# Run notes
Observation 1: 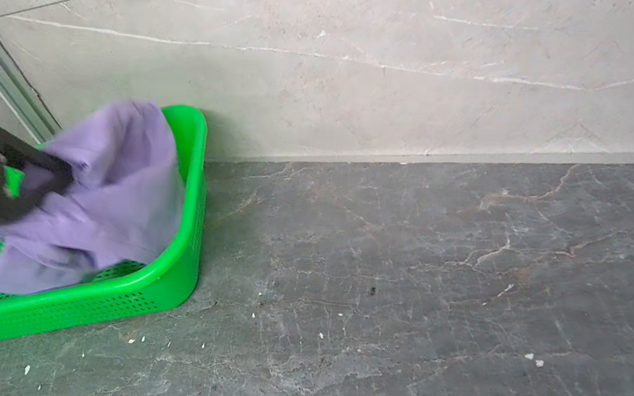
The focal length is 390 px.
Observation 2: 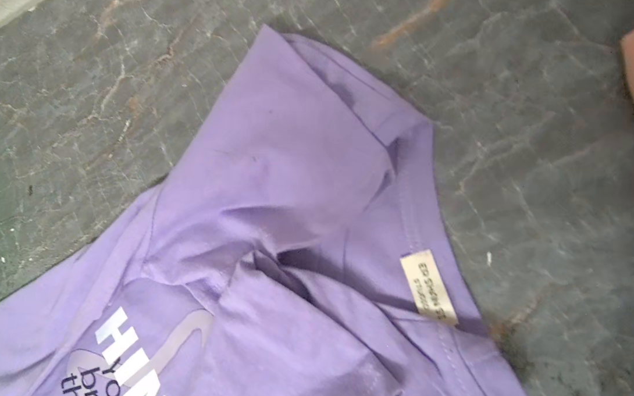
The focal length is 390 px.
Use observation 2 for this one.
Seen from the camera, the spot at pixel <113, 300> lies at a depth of 27.0 cm.
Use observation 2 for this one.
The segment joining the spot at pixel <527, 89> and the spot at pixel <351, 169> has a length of 9.6 cm.
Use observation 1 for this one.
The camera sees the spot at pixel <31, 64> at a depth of 54.8 cm.
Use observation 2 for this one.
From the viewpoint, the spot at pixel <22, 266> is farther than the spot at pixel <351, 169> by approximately 6.5 cm.
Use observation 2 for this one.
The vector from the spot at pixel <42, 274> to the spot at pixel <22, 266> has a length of 2.8 cm.
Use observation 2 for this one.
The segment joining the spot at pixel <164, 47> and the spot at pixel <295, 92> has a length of 12.6 cm.
